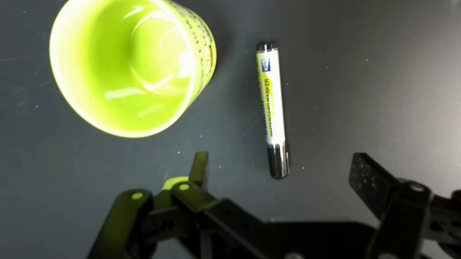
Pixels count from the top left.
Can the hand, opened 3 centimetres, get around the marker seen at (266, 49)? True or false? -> True.
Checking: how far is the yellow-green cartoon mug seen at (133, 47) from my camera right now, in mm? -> Measured from the camera, the yellow-green cartoon mug seen at (133, 47) is 233 millimetres away.
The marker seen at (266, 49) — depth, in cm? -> Along the camera's viewing axis, the marker seen at (266, 49) is 21.9 centimetres out.
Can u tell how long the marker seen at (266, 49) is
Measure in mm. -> Based on the photo, the length of the marker seen at (266, 49) is estimated at 128 millimetres.
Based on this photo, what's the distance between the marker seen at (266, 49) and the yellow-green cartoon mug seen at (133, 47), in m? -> The marker seen at (266, 49) and the yellow-green cartoon mug seen at (133, 47) are 0.116 metres apart.
